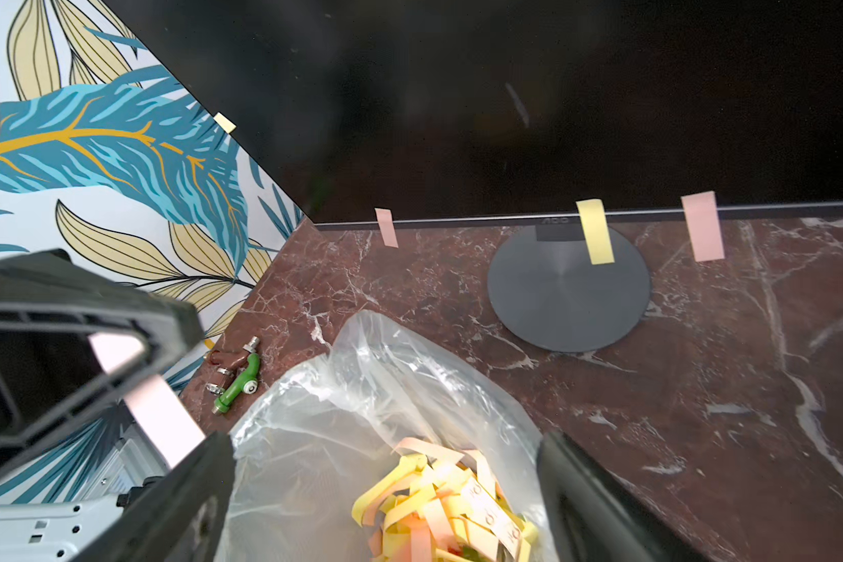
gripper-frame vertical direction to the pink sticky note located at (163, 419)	Down.
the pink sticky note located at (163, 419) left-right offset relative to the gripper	8.5 cm left.
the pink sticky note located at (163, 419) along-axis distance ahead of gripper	2.8 cm.
